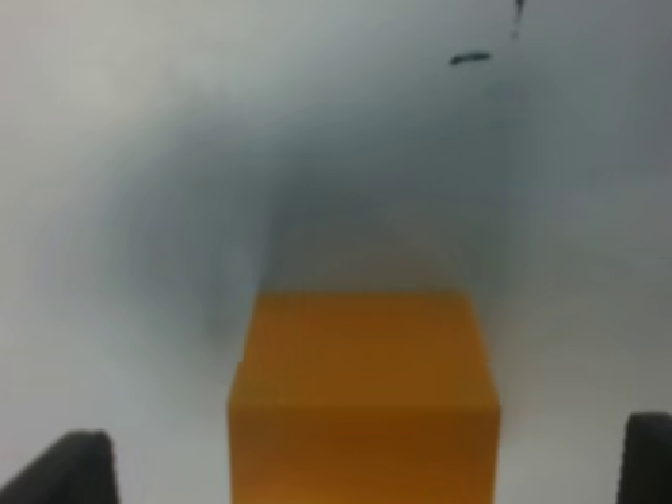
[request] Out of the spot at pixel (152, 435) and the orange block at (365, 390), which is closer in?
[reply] orange block at (365, 390)
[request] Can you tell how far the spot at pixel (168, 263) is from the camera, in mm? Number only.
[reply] 151
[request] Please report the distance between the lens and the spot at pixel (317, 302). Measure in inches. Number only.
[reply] 6.0
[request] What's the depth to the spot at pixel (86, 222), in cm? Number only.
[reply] 14.8
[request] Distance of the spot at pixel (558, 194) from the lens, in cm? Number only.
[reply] 14.6
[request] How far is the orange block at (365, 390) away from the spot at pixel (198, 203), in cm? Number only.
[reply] 4.9
